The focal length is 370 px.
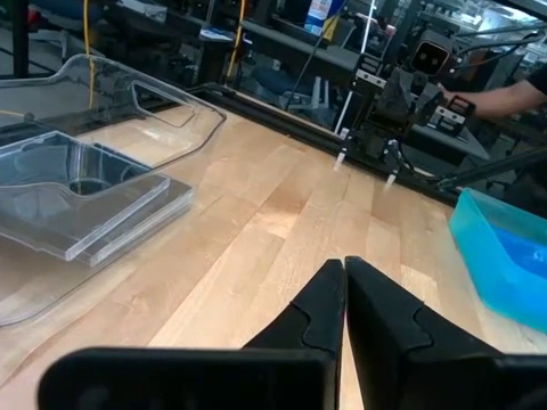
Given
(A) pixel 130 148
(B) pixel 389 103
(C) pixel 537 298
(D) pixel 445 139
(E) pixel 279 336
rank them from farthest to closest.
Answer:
(D) pixel 445 139
(B) pixel 389 103
(A) pixel 130 148
(C) pixel 537 298
(E) pixel 279 336

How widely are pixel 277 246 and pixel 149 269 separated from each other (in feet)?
0.463

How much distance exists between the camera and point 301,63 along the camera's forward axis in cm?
104.2

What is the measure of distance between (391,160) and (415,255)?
0.310 meters

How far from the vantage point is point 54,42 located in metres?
3.648

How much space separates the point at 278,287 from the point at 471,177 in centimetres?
53.3

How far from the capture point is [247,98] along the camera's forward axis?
33.31 inches

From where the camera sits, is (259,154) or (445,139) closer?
(259,154)

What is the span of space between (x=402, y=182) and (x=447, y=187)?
8.8cm

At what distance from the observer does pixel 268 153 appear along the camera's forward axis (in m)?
0.642

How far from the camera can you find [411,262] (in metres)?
0.469

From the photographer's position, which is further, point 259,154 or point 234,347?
point 259,154

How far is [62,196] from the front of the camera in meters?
0.314

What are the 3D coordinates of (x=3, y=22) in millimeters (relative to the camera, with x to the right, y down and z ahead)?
(-2715, -1848, 3911)

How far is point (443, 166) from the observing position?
1.038m

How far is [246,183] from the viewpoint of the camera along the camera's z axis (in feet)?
1.684

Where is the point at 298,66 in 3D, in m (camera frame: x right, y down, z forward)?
(0.071, -0.393, 1.050)

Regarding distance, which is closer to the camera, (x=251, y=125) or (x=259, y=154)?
(x=259, y=154)

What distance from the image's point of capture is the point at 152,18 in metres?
2.100

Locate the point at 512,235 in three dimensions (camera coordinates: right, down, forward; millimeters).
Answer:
(406, 51, 596)

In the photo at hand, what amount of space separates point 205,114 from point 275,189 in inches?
10.05

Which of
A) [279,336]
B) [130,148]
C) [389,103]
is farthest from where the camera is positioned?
[389,103]

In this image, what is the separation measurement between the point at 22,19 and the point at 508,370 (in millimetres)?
3682
